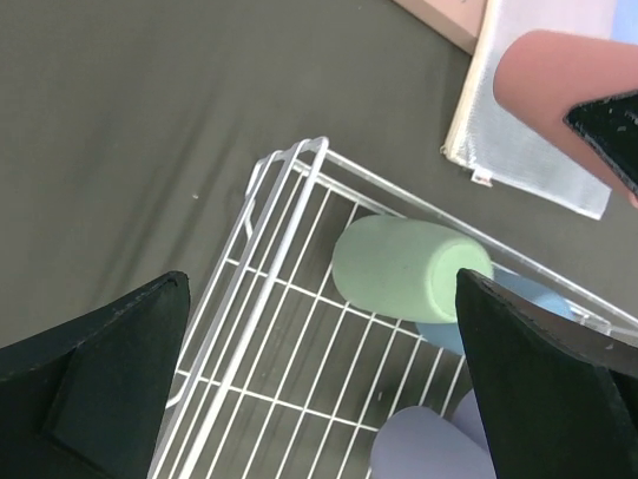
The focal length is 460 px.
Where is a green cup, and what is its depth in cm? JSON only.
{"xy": [406, 269], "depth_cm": 28.2}
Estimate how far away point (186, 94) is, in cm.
35.8
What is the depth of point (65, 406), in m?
0.080
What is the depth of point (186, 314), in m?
0.149
